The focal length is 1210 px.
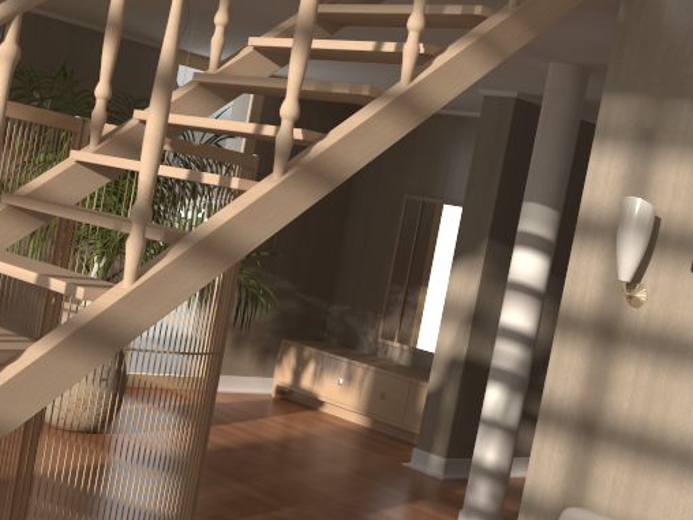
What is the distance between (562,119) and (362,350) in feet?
13.1

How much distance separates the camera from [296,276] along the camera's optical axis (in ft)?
31.3

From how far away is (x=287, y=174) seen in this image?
10.8ft

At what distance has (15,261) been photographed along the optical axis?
3.38 meters

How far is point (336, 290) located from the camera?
982cm

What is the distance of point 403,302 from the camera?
9.25 meters

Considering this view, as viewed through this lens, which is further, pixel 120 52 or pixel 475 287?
pixel 120 52

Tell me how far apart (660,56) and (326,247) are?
5797mm

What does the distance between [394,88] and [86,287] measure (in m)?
1.13

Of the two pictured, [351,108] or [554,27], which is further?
[351,108]

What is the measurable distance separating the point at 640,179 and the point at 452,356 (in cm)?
354

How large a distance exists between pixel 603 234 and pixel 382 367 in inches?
183

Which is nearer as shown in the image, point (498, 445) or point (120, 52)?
point (498, 445)

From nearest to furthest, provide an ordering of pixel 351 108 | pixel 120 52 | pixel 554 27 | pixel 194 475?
1. pixel 194 475
2. pixel 554 27
3. pixel 120 52
4. pixel 351 108

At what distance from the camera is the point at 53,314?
4.27 m

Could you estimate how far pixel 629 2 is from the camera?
419 centimetres

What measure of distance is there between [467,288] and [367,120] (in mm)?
4110

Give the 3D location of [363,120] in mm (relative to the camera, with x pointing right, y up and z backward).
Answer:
(48, 395, -3454)

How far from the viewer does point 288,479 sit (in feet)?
21.7

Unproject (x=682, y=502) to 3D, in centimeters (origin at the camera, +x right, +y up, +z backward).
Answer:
(107, -78, -384)

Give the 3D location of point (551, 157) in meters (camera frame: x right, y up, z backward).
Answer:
(1.00, 0.50, -5.93)

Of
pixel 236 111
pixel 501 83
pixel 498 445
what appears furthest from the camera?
pixel 236 111

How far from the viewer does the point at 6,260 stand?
3361 mm
